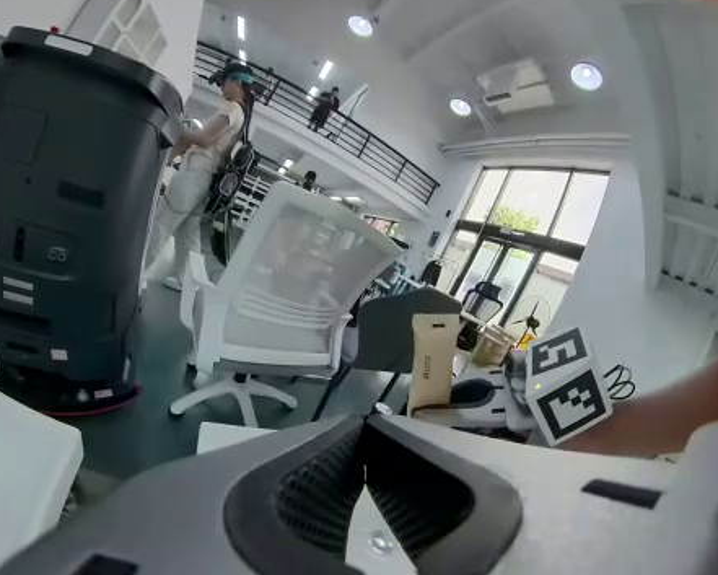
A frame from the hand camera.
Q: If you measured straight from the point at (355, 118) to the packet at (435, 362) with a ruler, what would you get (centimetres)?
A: 621.3 centimetres
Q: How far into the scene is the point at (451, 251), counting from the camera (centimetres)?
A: 566.6 centimetres
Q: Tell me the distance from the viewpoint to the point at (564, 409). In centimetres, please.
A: 14.9 centimetres
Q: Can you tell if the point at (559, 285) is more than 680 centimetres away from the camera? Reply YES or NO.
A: NO
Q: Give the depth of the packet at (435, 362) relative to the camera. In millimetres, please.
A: 236 millimetres
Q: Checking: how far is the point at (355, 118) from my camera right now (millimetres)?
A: 5022 millimetres
